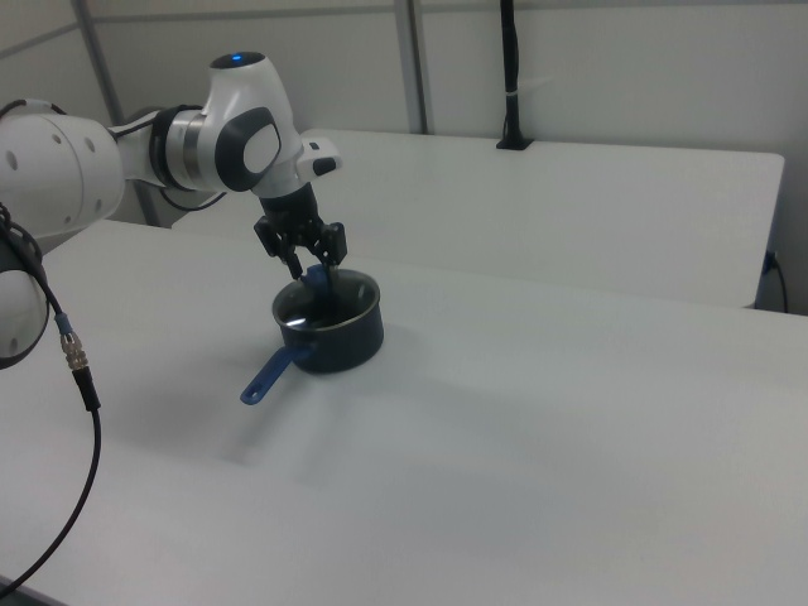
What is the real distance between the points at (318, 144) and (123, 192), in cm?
35.7
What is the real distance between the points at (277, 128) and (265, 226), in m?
0.201
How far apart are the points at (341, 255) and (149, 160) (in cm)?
30.4
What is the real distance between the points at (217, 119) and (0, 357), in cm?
41.0
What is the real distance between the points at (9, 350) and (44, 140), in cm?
19.3
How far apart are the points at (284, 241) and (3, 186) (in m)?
0.514
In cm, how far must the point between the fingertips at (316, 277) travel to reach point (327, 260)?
6.4
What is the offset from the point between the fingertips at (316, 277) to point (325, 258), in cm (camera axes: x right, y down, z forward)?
1.9, -2.6, -5.8
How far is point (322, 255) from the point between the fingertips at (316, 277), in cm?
6.8
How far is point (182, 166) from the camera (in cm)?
90.8
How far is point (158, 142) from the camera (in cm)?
91.4
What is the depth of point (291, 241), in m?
1.120
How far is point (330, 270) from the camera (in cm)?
113.4
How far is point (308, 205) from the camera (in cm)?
106.1
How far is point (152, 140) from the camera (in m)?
0.918
